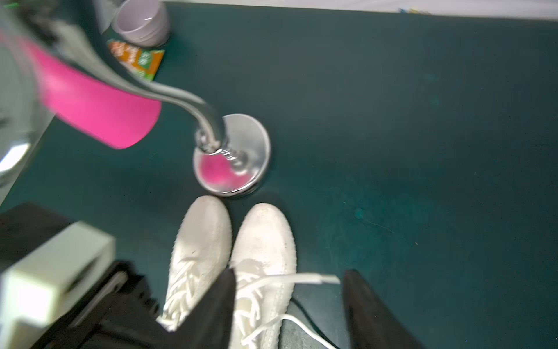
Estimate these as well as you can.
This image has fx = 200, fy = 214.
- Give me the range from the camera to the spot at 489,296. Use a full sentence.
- The z-distance from the camera to the spot at 489,296 is 25.3cm.
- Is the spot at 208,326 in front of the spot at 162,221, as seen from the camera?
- yes
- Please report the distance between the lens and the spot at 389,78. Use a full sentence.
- The distance between the lens and the spot at 389,78 is 36.5cm.
